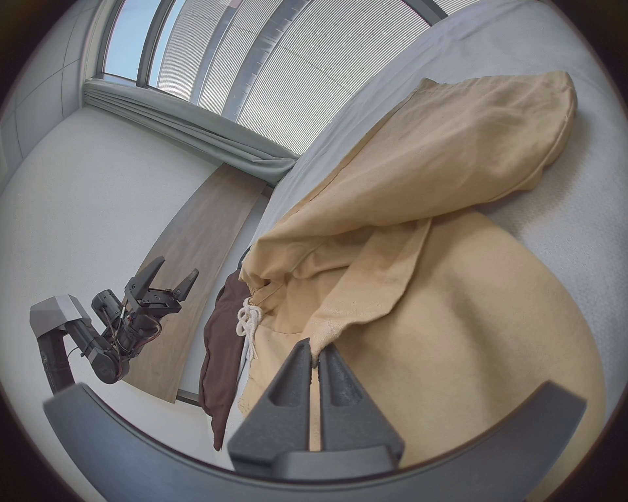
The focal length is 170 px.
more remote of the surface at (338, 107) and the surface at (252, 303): surface at (338, 107)
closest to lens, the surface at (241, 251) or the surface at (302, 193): surface at (302, 193)
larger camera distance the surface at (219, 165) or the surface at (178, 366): surface at (219, 165)
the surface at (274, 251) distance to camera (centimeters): 15.5
